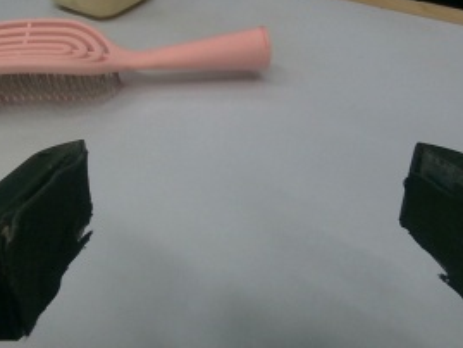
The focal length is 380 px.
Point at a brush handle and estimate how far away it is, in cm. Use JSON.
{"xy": [236, 50], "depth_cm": 25.2}
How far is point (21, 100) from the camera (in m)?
0.253
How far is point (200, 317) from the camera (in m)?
0.150
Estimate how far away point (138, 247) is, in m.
0.173
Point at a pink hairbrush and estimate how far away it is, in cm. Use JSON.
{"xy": [26, 59], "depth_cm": 22.9}
